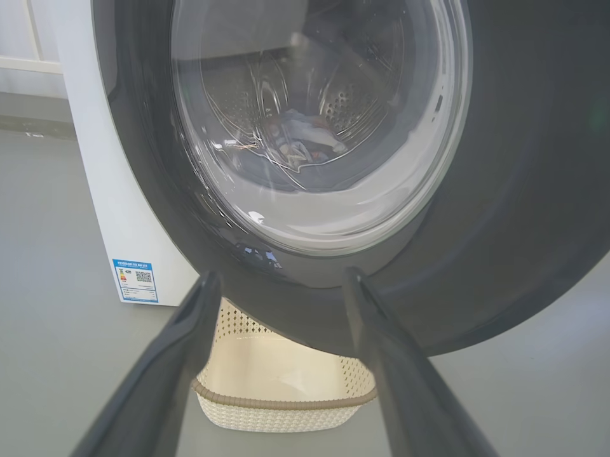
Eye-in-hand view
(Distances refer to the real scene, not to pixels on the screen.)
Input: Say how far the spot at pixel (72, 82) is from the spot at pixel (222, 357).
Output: ~18.6 in
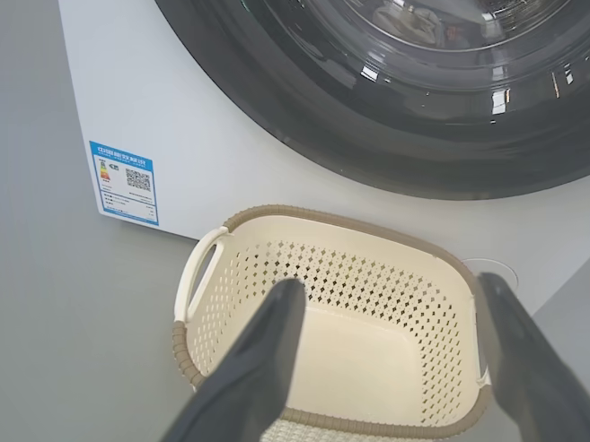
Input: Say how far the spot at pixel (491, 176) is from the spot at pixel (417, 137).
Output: ~2.9 in
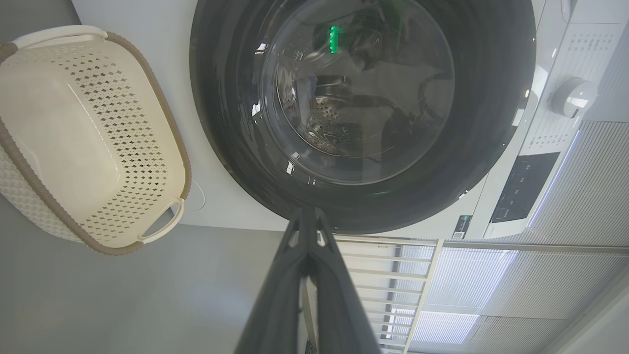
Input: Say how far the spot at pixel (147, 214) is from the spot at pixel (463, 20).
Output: ~21.5 in
